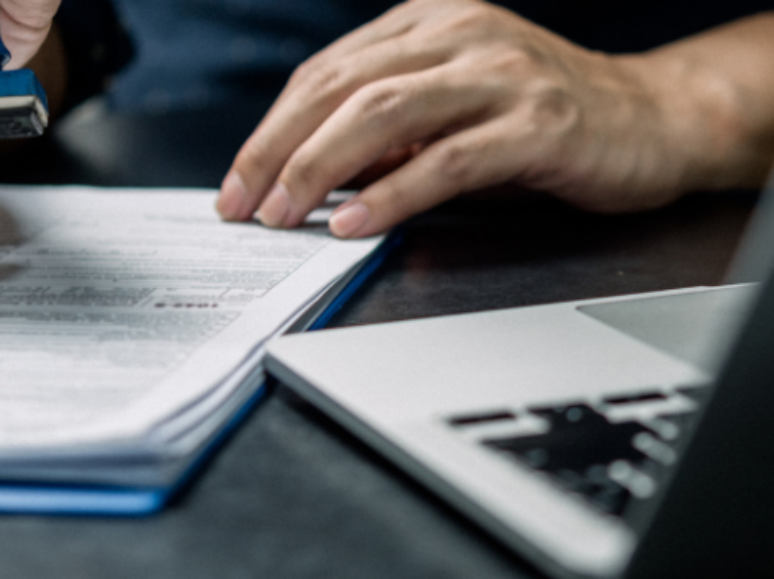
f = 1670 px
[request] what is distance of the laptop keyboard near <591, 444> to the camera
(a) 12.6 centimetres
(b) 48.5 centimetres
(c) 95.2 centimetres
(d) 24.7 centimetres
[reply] (b) 48.5 centimetres
